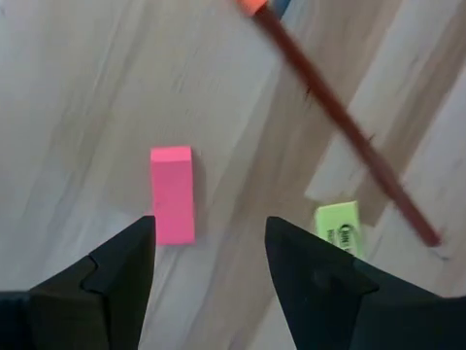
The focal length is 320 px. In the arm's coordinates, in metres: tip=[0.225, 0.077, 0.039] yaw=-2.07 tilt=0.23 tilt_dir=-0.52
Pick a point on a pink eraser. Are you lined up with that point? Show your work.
Pink eraser: pixel (171, 158)
Where the gripper would land: (207, 200)
Offset right in the image: about -0.018 m
Offset up in the image: about 0.023 m
Image right, in the arm's axes = (cos(yaw), sin(yaw)) = (cos(-2.07), sin(-2.07)) = (-0.479, -0.878)
Image up, in the arm's axes = (-sin(yaw), cos(yaw)) = (0.878, -0.479)
Move = offset right * image right + offset up * image up = -0.018 * (-0.479, -0.878) + 0.023 * (0.878, -0.479) = (0.029, 0.005) m
Goal = tip + move = (0.225, 0.077) + (0.029, 0.005) = (0.254, 0.082) m
Length of the move = sqrt(0.029^2 + 0.005^2) = 0.029 m
Lined up (within 0.02 m)? 0.029 >= 0.02, so no
